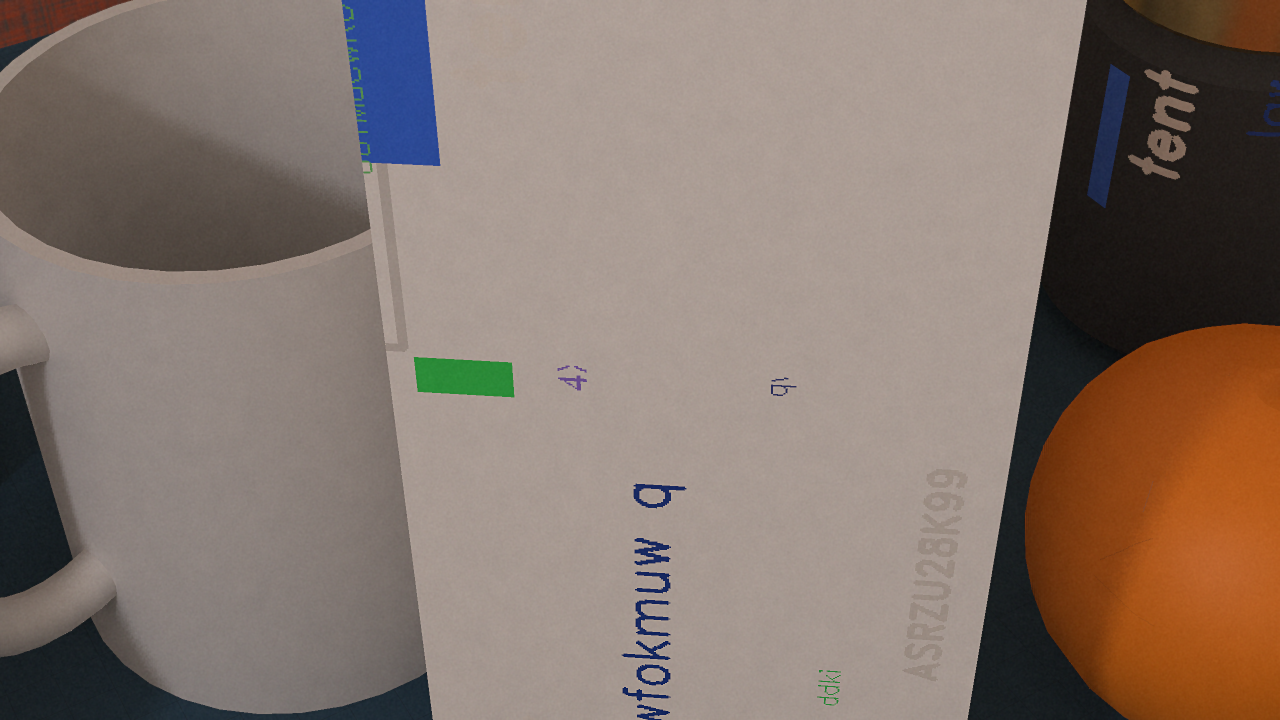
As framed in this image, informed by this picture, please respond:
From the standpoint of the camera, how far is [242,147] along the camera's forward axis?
1.201ft

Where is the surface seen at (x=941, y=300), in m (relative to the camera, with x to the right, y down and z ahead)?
(0.034, -0.007, 0.219)

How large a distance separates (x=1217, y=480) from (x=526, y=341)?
0.422ft

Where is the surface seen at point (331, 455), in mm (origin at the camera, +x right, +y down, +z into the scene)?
(-49, 15, 312)

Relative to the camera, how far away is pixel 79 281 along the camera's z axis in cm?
28.7

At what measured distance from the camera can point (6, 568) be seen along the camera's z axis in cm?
37.7

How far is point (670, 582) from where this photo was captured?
0.254 meters

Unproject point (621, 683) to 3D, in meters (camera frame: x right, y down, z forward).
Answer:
(-0.003, 0.045, 0.269)

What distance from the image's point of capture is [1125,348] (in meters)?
0.411

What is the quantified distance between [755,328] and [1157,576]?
0.112 metres

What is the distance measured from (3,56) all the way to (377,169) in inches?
13.12

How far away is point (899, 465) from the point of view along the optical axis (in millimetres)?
236

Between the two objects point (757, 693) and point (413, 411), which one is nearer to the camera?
point (413, 411)

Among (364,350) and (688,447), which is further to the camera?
(364,350)

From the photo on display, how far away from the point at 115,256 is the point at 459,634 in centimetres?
13.5

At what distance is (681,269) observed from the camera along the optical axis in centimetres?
21.9

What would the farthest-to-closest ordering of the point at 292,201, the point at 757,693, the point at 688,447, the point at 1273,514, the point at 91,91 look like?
the point at 292,201, the point at 91,91, the point at 1273,514, the point at 757,693, the point at 688,447

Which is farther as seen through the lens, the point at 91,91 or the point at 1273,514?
the point at 91,91

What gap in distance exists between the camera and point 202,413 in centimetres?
30.1

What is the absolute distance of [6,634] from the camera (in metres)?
0.326

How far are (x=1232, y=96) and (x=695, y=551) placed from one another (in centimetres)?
17.0

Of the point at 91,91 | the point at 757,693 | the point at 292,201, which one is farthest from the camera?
the point at 292,201
